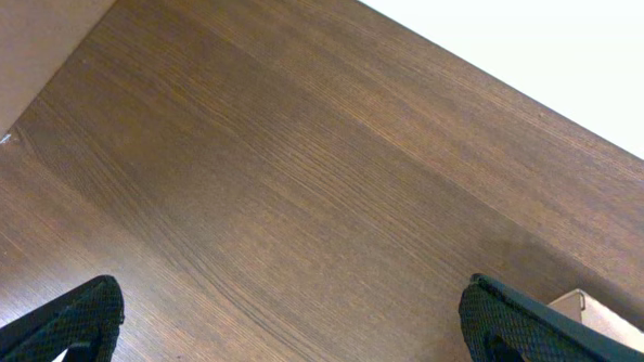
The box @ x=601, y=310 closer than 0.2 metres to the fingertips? No.
